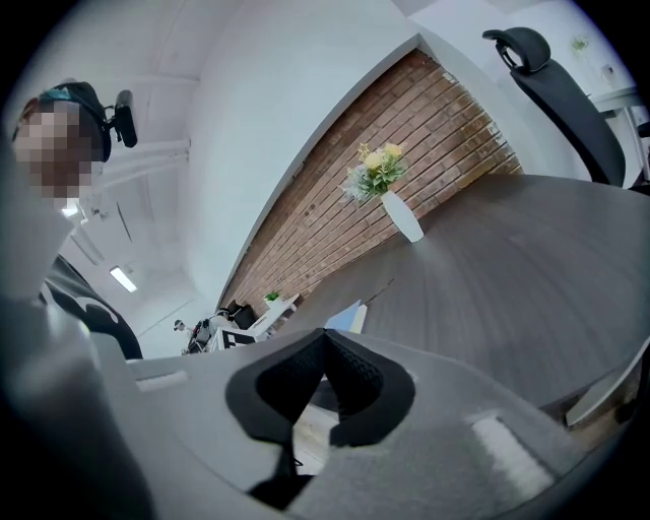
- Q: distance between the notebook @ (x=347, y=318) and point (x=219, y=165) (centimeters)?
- About 145.5 cm
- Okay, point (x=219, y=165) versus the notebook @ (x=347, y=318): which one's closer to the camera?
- The notebook @ (x=347, y=318)
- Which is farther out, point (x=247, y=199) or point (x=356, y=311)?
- Point (x=247, y=199)
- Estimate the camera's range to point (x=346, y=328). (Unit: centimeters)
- About 34.7 cm
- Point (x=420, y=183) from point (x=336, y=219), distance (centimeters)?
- About 49.9 cm
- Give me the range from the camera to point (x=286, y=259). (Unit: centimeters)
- About 128.2 cm
